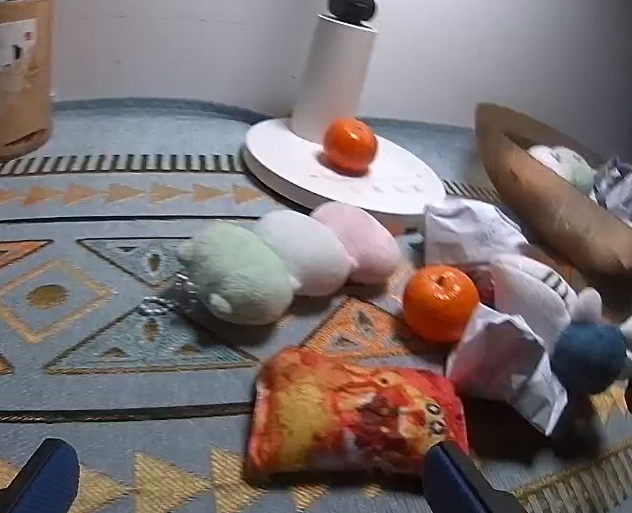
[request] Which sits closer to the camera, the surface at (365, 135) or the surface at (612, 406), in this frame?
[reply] surface at (612, 406)
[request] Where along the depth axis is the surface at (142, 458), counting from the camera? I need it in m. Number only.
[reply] 0.129
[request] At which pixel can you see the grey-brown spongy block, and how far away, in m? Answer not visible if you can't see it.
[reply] not visible
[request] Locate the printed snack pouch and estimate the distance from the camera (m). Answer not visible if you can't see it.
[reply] (353, 415), 0.142 metres
